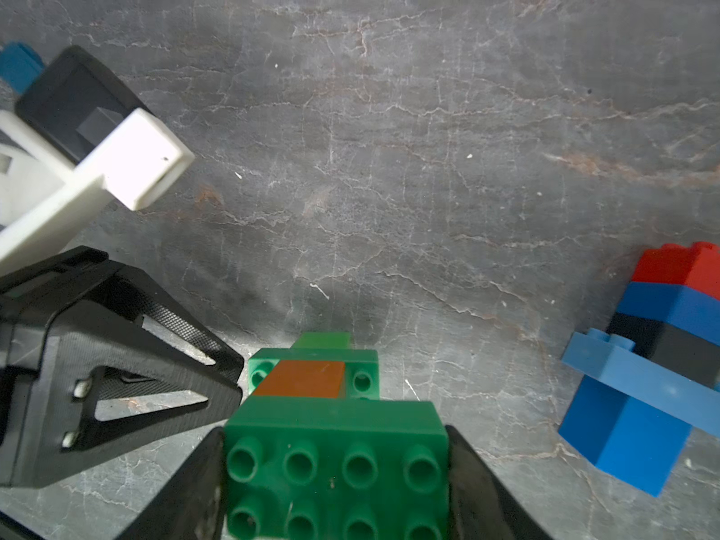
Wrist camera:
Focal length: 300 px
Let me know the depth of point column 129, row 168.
10.3 centimetres.

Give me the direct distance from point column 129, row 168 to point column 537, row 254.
They're about 21.5 centimetres apart.

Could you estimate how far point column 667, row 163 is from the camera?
Approximately 19.4 centimetres.

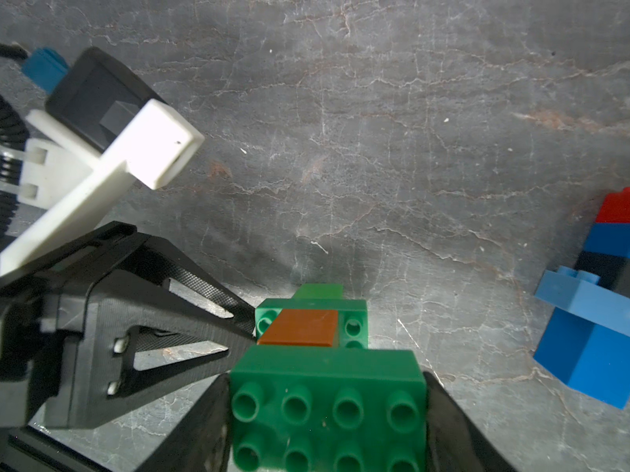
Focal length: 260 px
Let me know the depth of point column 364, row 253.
19.6 centimetres.

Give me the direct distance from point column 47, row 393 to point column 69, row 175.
They're about 8.5 centimetres apart.

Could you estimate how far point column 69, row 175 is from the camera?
Approximately 11.9 centimetres.

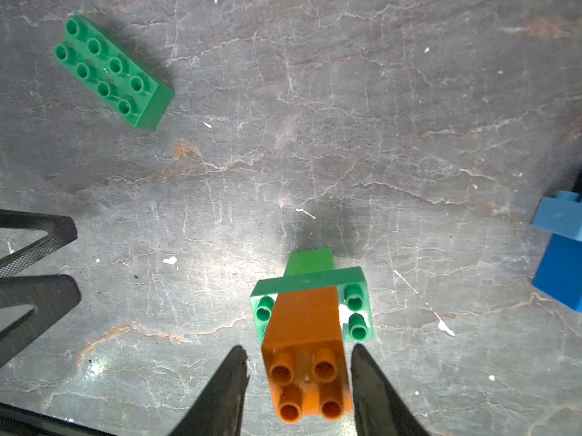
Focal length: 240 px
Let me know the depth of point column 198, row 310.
20.7 centimetres.

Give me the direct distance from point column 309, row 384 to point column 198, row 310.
They're about 14.2 centimetres apart.

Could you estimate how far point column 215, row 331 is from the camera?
Approximately 21.0 centimetres.

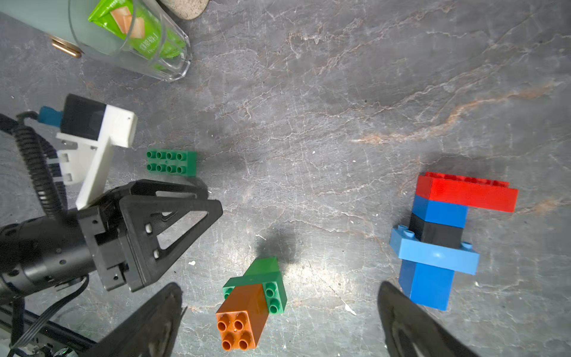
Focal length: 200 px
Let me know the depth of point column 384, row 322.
9.0 centimetres.

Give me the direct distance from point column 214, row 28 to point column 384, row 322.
They're about 32.0 centimetres apart.

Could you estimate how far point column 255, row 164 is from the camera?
Approximately 25.7 centimetres.

